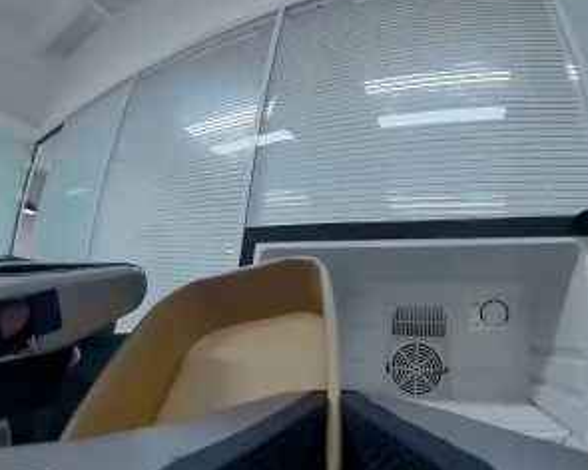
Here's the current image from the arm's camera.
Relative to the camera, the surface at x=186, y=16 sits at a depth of 1684 millimeters.
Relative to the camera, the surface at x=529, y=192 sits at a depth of 653 millimeters.
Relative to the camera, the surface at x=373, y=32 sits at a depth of 1005 millimeters.
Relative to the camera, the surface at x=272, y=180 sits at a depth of 1066 millimeters.
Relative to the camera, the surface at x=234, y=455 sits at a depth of 64 millimeters.
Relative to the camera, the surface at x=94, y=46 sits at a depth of 2513 millimeters.
